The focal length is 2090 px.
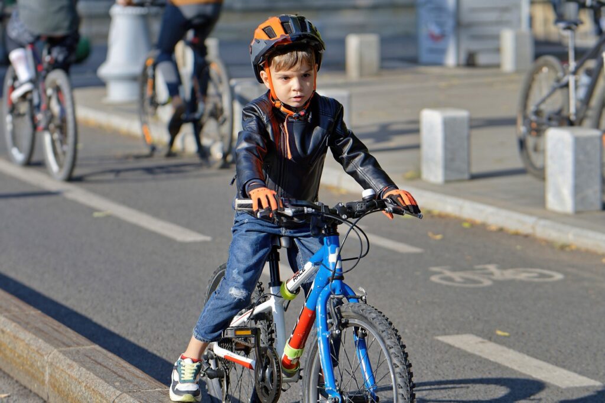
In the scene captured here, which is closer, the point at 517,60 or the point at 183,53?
the point at 183,53

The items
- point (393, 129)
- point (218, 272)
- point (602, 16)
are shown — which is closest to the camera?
point (218, 272)

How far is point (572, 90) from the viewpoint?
698 inches

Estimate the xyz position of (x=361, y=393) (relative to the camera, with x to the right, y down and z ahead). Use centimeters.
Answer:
(19, 63, 684)

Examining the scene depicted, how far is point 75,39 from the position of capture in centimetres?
2015

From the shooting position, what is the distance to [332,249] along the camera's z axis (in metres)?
6.81

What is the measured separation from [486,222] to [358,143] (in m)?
8.70

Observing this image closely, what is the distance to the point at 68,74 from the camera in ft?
66.4

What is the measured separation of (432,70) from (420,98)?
27.6 ft

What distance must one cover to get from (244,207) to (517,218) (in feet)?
29.3

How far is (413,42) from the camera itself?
5761cm

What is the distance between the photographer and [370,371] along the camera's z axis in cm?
674

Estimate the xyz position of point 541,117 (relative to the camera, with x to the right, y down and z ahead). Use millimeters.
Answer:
(2112, -739, 18487)

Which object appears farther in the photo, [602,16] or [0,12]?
[0,12]

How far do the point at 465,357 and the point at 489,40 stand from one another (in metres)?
29.8

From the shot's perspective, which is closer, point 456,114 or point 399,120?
point 456,114

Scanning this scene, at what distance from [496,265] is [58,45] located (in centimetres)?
755

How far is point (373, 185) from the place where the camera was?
23.9 ft

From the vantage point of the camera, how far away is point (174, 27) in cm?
2050

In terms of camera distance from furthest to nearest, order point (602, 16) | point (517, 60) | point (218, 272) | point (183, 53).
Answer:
point (517, 60) → point (183, 53) → point (602, 16) → point (218, 272)

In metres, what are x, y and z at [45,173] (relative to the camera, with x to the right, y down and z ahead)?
(-2.54, -0.28, 20.64)

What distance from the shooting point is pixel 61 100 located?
1927 cm

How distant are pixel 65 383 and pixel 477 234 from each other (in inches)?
280
